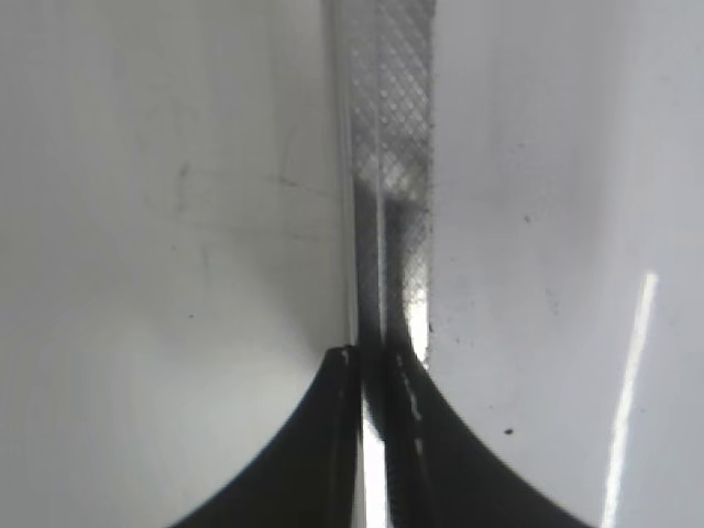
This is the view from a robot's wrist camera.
Q1. What's the as-the-crow-flies distance from pixel (199,97) to the grey frame strip at (391,166)? I need it in cm. Leave out the unit.
A1. 4.1

Q2. the depth at the grey frame strip at (391,166)? I need it in cm. Leave out the unit.
A2. 11.3

Q3. Now determine: pixel (551,382) or pixel (315,62), which is farther from the camera?
A3. pixel (551,382)

Q4. Which is the closer of the two, pixel (101,441) or pixel (199,97)?
A4. pixel (199,97)

Q5. If I'm looking through this camera, how far away is pixel (39,359)? I need it in cm. Leave out the unit.
A5. 12.3

Q6. Tell me the distance between the camera and pixel (573,190). I need it in cm. Leave out the unit.
A6. 11.8

Q7. So how far away from us is pixel (97,117) in this picture? I need it in cm. Leave out the unit.
A7. 10.8

